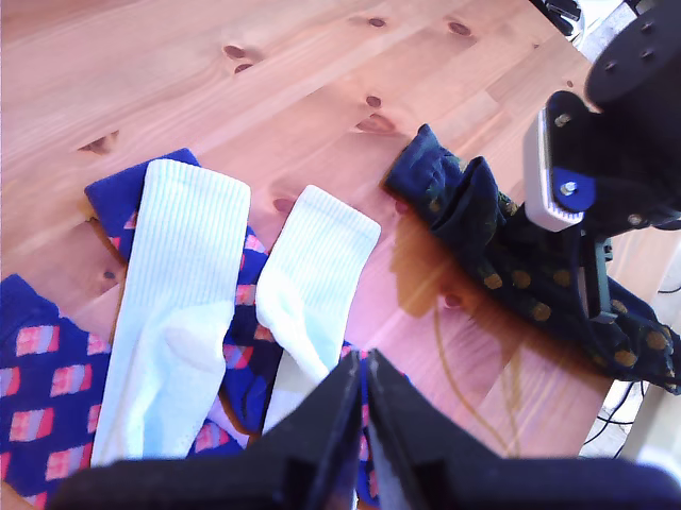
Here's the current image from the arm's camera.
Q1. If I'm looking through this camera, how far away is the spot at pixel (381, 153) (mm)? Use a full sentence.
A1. The spot at pixel (381, 153) is at a depth of 427 mm.

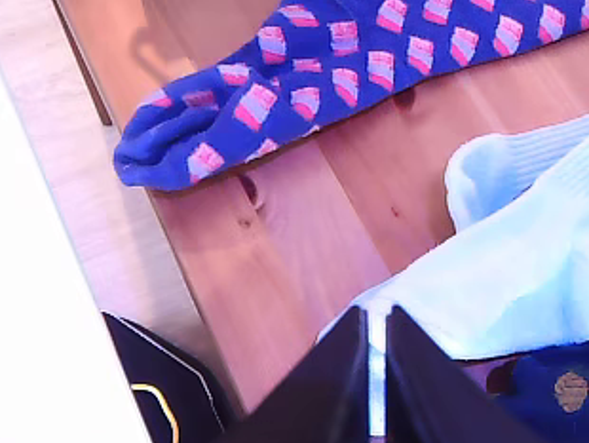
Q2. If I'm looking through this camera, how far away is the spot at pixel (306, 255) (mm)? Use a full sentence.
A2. The spot at pixel (306, 255) is at a depth of 412 mm.

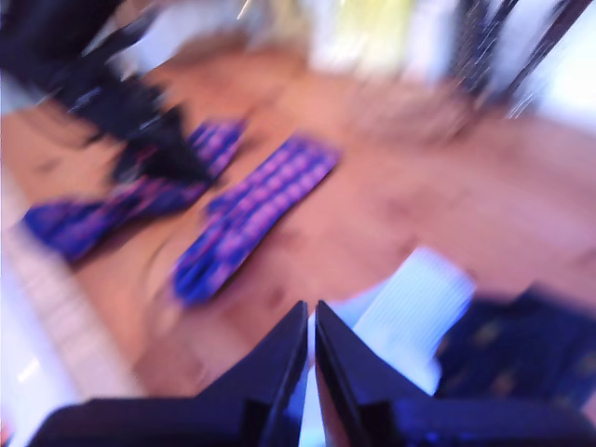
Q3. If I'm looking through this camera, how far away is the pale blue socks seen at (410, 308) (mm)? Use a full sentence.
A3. The pale blue socks seen at (410, 308) is at a depth of 365 mm.

